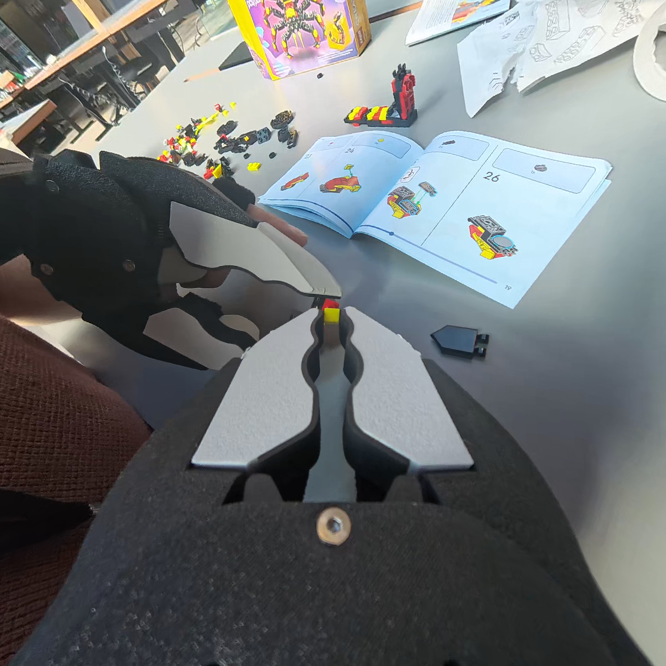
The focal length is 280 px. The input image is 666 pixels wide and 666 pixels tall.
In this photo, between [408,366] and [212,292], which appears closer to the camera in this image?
[408,366]

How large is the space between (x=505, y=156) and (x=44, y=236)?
270 millimetres

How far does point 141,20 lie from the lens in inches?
82.12

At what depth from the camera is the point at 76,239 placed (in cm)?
13.4

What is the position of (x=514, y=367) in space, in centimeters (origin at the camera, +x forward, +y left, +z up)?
(14.3, -9.3, -1.8)

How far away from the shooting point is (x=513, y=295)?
0.519 ft

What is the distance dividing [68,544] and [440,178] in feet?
0.988

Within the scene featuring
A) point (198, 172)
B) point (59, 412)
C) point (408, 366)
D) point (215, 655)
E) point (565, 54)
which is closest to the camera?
point (215, 655)

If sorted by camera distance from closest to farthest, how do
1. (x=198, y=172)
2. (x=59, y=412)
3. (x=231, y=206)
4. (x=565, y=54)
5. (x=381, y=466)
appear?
(x=381, y=466)
(x=231, y=206)
(x=59, y=412)
(x=565, y=54)
(x=198, y=172)

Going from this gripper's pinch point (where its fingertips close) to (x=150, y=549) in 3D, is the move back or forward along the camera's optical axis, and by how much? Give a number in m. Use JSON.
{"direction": "back", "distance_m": 0.097}

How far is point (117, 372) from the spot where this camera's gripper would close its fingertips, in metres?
0.237

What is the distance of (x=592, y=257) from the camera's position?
152 millimetres

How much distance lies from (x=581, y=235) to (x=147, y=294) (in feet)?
0.797

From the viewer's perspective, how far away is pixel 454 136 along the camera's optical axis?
206 millimetres

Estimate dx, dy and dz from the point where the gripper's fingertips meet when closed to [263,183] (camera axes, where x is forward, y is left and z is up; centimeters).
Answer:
(17.3, 7.8, 15.9)

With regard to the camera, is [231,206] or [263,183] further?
[263,183]

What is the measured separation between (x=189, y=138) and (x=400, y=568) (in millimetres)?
601

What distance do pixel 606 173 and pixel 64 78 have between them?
4929mm

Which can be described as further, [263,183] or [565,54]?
[263,183]

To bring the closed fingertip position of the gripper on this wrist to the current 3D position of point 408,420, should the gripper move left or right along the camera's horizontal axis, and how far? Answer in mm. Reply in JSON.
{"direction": "right", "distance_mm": 20}

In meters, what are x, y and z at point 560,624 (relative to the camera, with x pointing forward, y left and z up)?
(0.040, -0.032, -0.041)

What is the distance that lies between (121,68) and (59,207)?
4162mm

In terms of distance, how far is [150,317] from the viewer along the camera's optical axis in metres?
0.153

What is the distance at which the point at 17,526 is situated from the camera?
0.406ft

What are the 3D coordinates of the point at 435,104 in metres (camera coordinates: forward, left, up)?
(0.263, -0.097, 0.215)

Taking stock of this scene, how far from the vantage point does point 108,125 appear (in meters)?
3.823

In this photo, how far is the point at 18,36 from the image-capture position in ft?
12.841
